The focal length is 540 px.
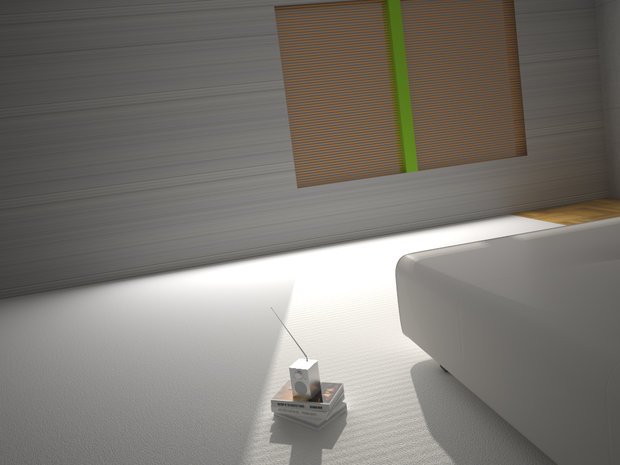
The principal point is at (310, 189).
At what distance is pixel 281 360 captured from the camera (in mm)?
2901

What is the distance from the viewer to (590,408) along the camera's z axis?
1407 mm

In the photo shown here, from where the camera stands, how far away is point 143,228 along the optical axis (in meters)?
5.47

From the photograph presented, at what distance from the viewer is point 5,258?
521 centimetres

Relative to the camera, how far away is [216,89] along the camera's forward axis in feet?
18.2

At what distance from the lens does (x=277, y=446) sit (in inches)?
81.9

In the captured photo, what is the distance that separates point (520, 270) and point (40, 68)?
4806mm

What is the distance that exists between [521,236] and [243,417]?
1.67 metres

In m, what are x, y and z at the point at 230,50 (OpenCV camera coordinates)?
(-0.82, -1.44, 5.54)

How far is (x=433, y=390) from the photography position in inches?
93.0

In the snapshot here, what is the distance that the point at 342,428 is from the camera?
215cm

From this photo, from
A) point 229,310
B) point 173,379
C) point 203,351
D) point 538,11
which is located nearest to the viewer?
point 173,379

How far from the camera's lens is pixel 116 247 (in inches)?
214

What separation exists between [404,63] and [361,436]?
4.62 meters

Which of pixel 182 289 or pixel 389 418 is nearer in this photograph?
pixel 389 418

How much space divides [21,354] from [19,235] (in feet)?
6.69

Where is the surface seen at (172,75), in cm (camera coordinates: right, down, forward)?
(-140, -115, 543)

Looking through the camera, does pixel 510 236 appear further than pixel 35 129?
No

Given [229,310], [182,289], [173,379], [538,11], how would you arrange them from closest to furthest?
[173,379] → [229,310] → [182,289] → [538,11]

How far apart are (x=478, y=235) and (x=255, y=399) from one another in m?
3.53

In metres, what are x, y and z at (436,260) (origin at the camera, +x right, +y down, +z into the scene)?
(0.60, 0.34, 2.55)

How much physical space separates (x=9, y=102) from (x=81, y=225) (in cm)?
135

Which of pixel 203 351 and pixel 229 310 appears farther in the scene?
pixel 229 310
